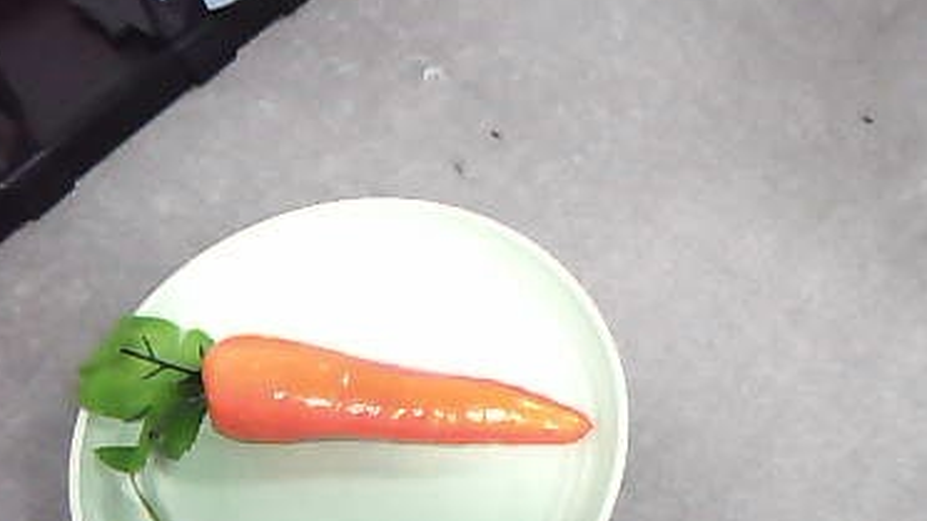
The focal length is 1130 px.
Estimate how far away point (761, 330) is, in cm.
45.2
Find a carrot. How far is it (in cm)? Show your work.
Location: (275, 390)
Endpoints: (206, 385), (569, 407)
Apparent size = sqrt((569 - 206)^2 + (407 - 385)^2) = 364 px
True size: about 13.1 cm
Depth = focal length * true size / apparent size = 1130 * 13.1 / 364 = 40.7 cm
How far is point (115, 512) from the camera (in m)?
0.417
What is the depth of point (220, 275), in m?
0.444
